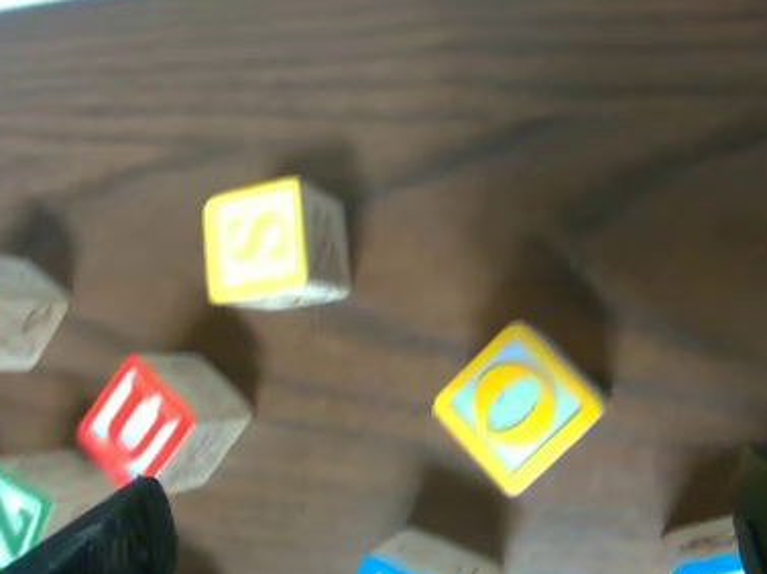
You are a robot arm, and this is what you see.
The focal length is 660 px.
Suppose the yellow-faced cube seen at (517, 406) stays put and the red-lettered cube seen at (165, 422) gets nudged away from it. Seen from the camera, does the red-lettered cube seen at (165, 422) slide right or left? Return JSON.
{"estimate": "left"}
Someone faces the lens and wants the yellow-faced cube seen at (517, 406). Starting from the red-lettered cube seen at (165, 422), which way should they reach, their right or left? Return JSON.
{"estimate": "left"}
